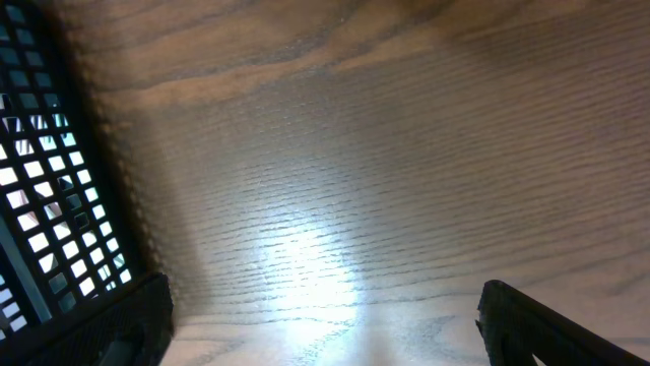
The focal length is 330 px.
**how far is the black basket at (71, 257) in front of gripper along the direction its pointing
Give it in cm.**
8.0

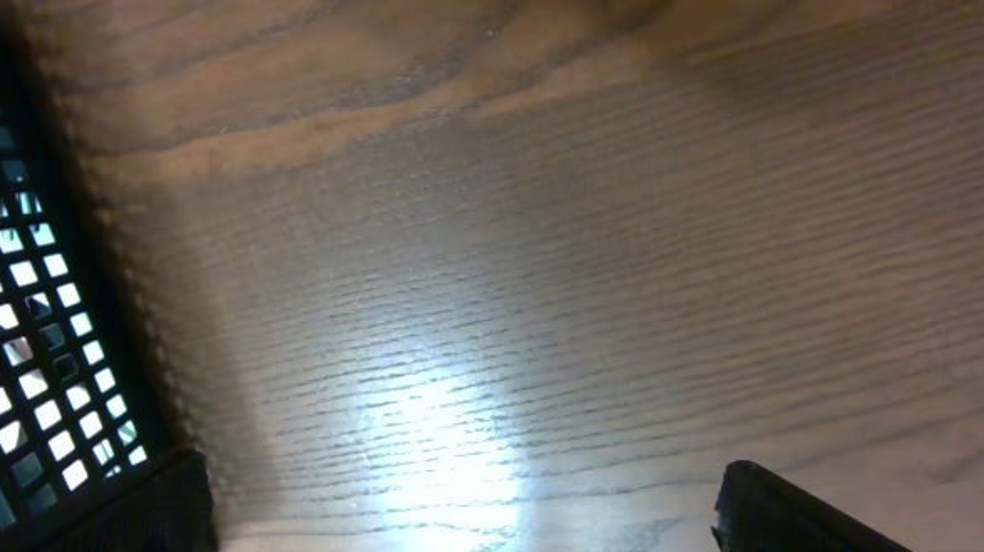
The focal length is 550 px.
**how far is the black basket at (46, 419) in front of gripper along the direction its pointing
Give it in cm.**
8.2

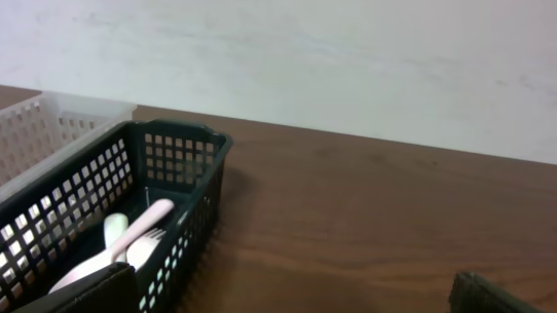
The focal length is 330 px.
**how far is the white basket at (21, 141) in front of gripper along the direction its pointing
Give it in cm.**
27.4

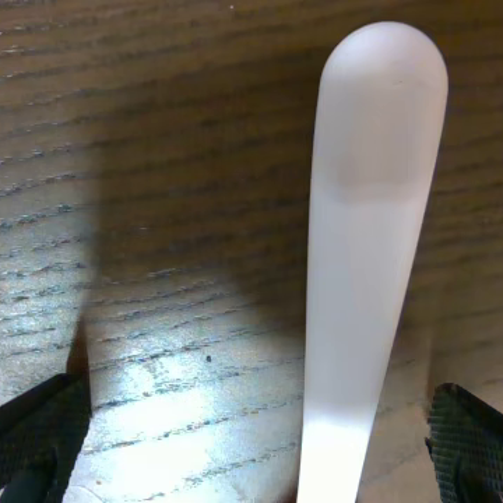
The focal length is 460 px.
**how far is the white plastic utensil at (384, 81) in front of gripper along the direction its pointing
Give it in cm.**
1.0

